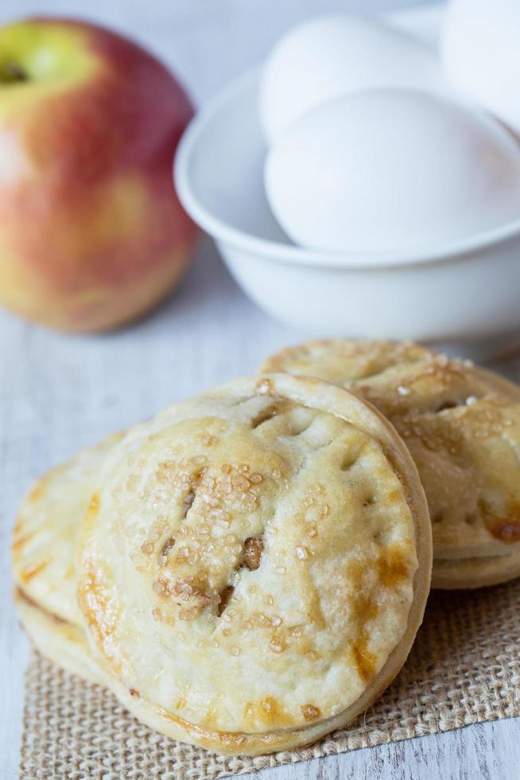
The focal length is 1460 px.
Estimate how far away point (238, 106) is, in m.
0.472
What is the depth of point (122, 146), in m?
0.451
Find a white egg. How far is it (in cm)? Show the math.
Position in the image: (339, 67)
Opposite edges: (260, 84), (427, 46)
Size in pixels = √((427 - 260)² + (84 - 46)²) = 171 px
Physical size ≈ 5.0 cm
Depth = focal length · physical size / size in pixels = 1460 · 5.0 / 171 = 42.7 cm
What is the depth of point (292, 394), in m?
0.341
